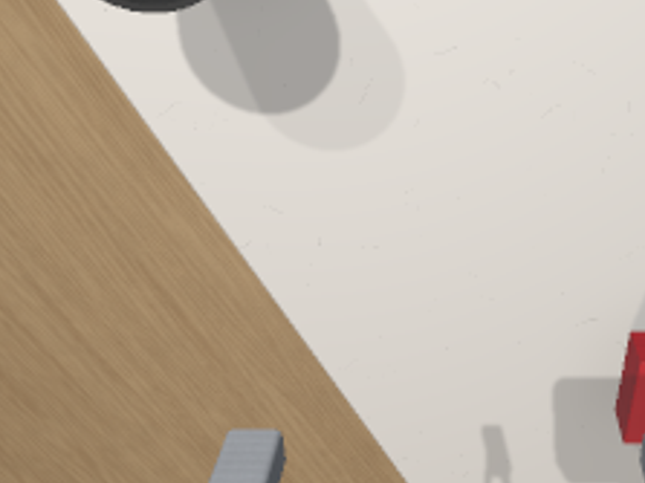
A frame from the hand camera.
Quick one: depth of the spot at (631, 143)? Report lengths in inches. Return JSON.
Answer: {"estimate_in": 14.6}
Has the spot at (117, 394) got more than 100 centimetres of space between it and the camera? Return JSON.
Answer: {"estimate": true}
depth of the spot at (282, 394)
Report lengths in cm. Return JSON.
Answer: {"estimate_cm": 170.1}
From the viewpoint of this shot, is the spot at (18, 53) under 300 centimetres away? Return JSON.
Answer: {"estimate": true}
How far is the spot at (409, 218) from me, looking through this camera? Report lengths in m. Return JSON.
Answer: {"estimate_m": 0.413}
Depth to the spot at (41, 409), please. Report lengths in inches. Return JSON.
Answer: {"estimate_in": 71.2}
